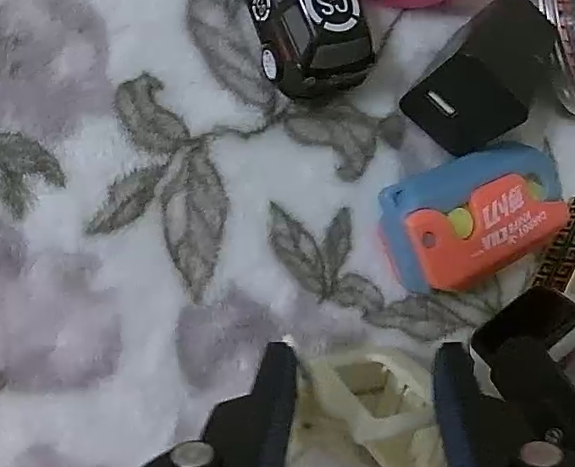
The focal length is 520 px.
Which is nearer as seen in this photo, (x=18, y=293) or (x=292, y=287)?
(x=18, y=293)

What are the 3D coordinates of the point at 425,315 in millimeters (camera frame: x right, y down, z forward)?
(48, 29, 178)

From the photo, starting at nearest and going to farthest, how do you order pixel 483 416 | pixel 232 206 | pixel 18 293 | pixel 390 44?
pixel 483 416 → pixel 18 293 → pixel 232 206 → pixel 390 44

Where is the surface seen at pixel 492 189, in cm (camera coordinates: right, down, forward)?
(6.9, -1.5, 16.6)

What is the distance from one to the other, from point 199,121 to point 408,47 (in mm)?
83

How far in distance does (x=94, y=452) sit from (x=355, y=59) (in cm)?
14.5

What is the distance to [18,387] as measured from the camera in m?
0.136

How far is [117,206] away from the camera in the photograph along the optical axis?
14.9 centimetres

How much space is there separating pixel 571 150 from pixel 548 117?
0.063ft

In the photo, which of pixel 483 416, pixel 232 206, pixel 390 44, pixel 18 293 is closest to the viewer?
pixel 483 416

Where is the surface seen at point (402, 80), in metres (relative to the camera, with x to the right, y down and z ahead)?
(0.041, -0.056, 0.180)

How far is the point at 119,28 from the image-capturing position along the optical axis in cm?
15.1

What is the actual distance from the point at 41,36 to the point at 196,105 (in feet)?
0.185

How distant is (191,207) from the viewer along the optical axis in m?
0.156

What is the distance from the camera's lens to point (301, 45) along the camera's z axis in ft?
0.479

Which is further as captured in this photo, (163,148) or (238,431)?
(163,148)

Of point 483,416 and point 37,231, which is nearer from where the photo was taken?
point 483,416

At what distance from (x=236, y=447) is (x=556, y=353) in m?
0.113

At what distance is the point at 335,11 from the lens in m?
0.144

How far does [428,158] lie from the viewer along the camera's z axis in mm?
182

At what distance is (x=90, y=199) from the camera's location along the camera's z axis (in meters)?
0.147

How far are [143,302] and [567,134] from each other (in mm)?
188

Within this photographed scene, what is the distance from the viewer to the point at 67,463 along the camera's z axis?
0.454 ft
